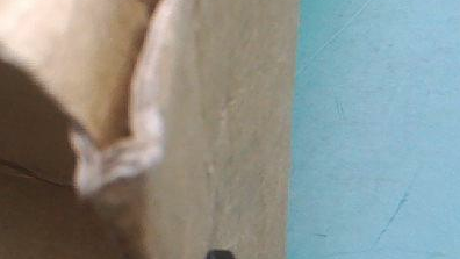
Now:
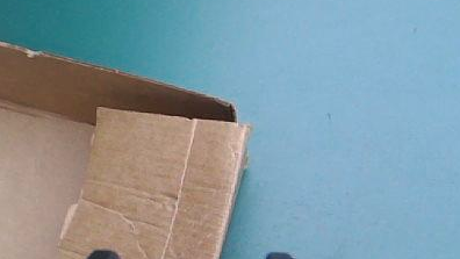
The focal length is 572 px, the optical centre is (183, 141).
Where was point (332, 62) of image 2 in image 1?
out of view
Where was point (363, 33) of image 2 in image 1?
out of view
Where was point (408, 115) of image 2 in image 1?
out of view
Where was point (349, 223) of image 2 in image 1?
out of view
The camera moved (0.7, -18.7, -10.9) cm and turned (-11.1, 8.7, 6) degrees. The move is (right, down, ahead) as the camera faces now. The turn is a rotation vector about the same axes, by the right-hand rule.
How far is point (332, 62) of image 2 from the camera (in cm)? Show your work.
In image 1: out of view, so can't triangulate
Estimated depth ≈ 41.7 cm
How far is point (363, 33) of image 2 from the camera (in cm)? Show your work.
In image 1: out of view, so can't triangulate
Estimated depth ≈ 42.0 cm
